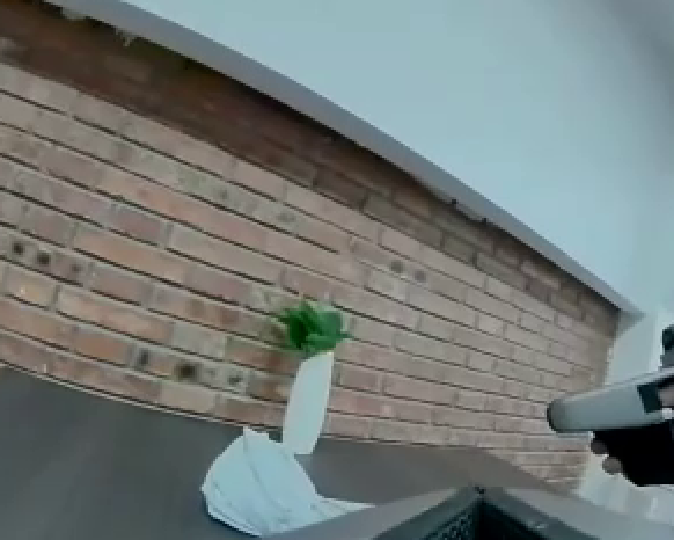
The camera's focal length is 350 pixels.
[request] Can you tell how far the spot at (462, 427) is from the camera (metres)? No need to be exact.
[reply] Roughly 0.93 m
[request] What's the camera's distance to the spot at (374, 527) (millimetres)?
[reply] Roughly 77 mm
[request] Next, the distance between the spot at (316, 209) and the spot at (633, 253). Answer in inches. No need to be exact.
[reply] Roughly 49 in
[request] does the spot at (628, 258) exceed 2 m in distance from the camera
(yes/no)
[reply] No
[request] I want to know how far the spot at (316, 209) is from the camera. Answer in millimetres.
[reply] Roughly 854 mm
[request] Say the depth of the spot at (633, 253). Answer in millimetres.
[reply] Roughly 1086 mm
